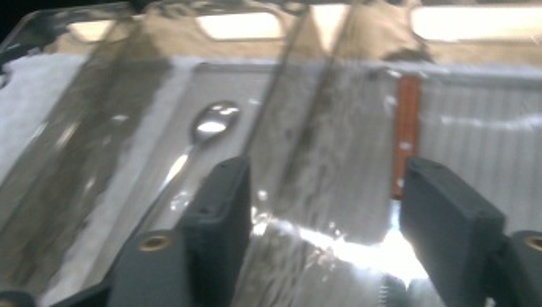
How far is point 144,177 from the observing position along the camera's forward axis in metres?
0.313

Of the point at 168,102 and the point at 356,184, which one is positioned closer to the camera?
the point at 356,184

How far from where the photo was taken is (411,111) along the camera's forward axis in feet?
0.761

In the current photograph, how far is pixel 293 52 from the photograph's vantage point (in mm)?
225

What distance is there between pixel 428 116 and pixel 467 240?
0.196m

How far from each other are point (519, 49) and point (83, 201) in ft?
1.174

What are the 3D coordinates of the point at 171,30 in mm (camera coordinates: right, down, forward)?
(-94, -117, 333)

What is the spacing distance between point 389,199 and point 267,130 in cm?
9.3

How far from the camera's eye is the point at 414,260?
19.7cm

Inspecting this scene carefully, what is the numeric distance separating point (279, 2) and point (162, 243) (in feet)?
0.772

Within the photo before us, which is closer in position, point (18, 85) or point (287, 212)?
point (287, 212)

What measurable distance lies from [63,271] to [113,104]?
0.149 m

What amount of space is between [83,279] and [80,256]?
0.022 metres

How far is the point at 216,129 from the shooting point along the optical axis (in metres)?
0.308

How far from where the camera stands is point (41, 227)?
0.894 ft

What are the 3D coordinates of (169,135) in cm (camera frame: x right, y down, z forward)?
(-9.4, -1.7, 32.8)

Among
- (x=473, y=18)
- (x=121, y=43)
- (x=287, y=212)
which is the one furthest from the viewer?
(x=121, y=43)

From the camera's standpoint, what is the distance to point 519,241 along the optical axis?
0.062 metres

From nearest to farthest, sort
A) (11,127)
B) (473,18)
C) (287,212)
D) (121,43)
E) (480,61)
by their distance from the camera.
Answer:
(287,212) → (473,18) → (480,61) → (121,43) → (11,127)

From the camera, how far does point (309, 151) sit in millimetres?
193

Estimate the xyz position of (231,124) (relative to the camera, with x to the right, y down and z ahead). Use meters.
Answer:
(-0.035, -0.026, 0.306)

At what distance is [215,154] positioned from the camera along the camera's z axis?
297 mm
